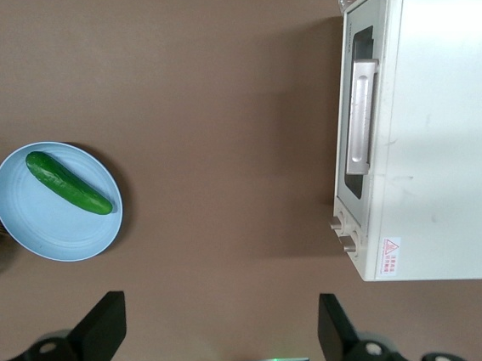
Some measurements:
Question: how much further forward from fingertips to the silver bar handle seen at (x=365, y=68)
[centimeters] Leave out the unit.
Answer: 23.3

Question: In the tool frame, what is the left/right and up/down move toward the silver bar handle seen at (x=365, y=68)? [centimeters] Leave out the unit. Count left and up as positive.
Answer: [-13.9, 15.2]

